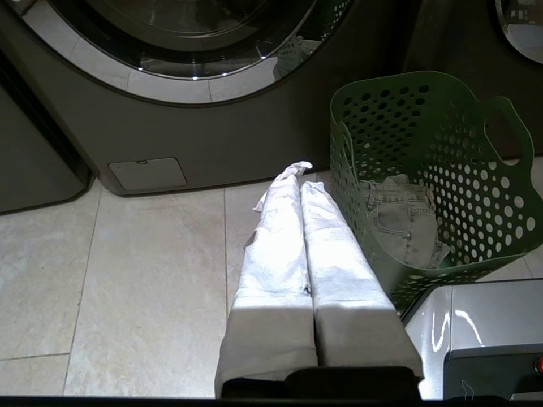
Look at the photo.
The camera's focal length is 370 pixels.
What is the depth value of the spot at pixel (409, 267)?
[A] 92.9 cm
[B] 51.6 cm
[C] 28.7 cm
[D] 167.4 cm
B
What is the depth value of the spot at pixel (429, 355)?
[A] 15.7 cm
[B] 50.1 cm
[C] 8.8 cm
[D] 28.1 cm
B
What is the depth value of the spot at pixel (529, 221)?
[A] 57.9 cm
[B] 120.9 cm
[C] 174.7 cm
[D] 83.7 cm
A
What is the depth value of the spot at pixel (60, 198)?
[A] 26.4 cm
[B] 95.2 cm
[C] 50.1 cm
B
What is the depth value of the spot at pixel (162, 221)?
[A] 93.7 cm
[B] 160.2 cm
A
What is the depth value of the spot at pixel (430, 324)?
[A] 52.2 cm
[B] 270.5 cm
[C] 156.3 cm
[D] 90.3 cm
A
